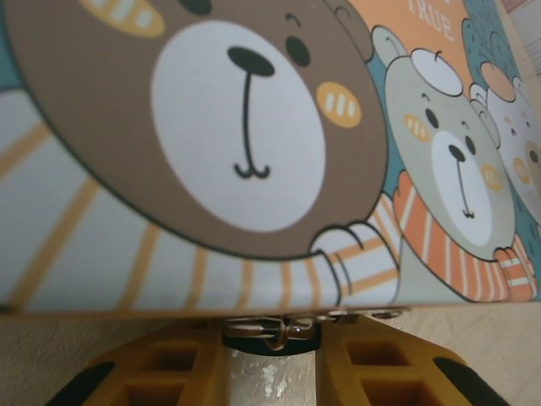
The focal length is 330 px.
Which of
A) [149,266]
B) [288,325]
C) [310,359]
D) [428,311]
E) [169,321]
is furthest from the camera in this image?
[428,311]

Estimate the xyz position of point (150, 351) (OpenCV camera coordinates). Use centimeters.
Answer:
(-2.5, 3.1, 7.0)

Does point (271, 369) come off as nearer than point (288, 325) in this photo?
No

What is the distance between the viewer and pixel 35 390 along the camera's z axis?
74 mm

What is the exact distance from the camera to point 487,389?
0.054 m

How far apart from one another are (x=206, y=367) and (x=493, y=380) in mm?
184

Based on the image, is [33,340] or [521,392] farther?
[521,392]

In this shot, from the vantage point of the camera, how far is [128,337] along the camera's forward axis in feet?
0.288

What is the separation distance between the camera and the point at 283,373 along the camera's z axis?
4.27 inches

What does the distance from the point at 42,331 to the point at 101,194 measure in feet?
0.195

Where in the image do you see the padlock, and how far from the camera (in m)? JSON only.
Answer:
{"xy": [270, 329], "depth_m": 0.069}

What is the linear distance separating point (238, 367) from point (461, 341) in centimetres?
13.1

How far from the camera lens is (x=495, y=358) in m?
0.182

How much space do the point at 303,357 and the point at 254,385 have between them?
2.1 centimetres

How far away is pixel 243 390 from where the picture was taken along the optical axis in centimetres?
9.9

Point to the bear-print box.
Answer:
(254, 152)

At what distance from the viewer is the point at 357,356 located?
0.071 m

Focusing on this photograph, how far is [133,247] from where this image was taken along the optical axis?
3.9cm

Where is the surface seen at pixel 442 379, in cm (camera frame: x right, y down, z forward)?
(3.0, 3.0, 5.6)
